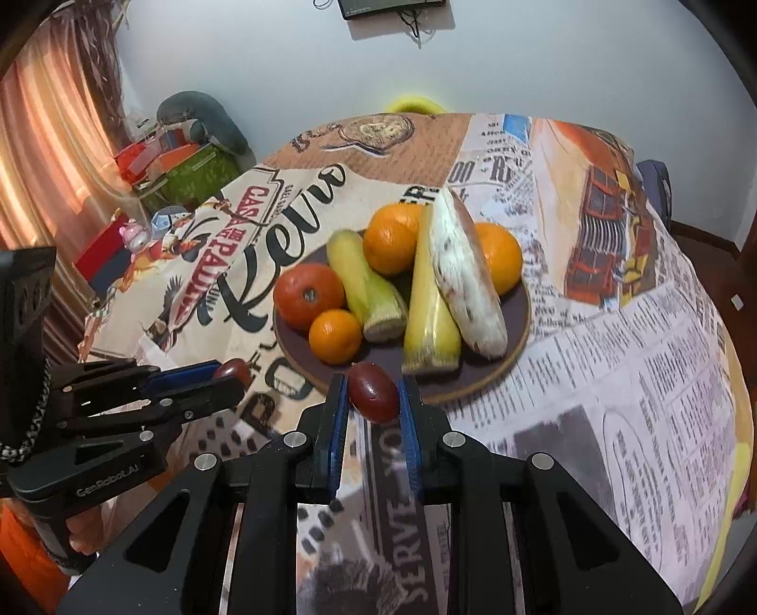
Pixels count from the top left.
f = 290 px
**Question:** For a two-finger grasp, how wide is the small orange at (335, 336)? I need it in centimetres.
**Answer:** 3.3 cm

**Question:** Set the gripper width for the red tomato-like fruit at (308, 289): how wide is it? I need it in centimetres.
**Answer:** Maybe 4.7 cm.

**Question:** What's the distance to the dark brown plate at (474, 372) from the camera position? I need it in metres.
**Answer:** Somewhere near 0.159 m.

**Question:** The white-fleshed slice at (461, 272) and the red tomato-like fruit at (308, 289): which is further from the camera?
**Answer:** The red tomato-like fruit lies farther out.

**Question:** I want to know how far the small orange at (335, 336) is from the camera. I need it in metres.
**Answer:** About 0.174 m from the camera.

